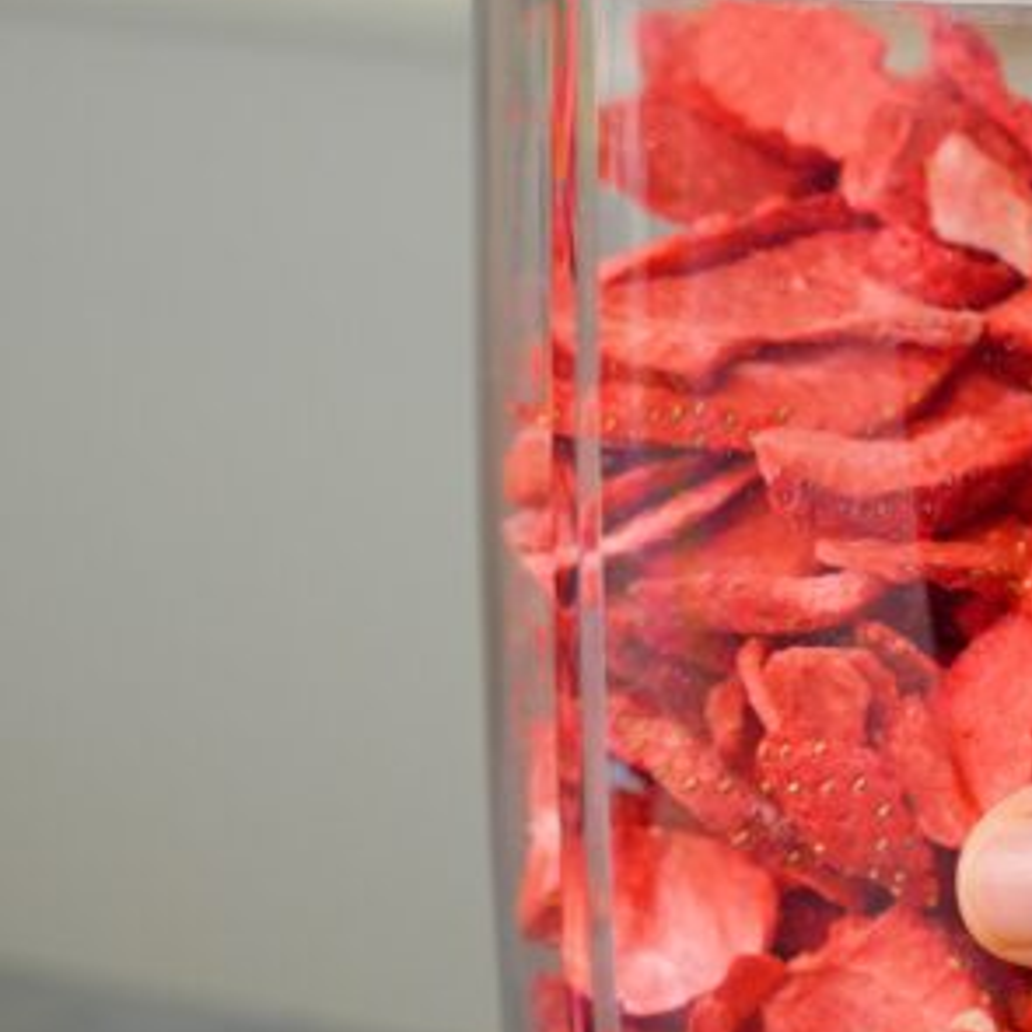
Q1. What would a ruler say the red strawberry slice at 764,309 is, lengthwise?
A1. 3.3cm

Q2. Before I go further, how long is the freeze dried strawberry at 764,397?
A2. 3.1cm

